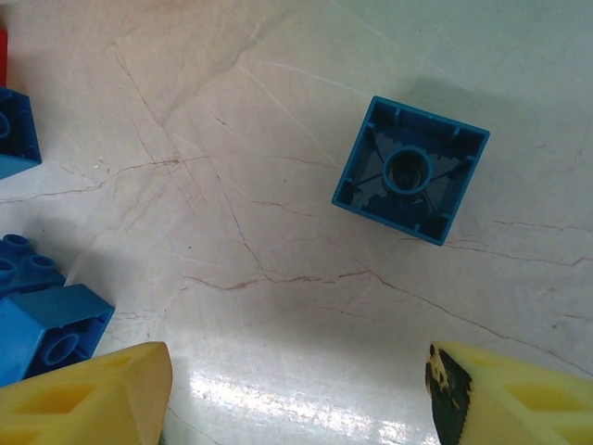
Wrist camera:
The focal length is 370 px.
Prompt: If the gripper closed right now aiming at the blue brick located at [19, 146], on which side of the gripper, from the camera's view, would the blue brick located at [19, 146] be left behind, right or left?
Response: Left

Prompt: Tap the blue brick located at [19, 146] on its right side, camera view. Does the blue brick located at [19, 146] end up farther or closer, relative to the blue lego located at [412, 161]?
Response: Farther

Prompt: To push the blue lego located at [412, 161] off the nearer of the photo's left and right edges, which side of it do I poke, right or left?
Response: Left

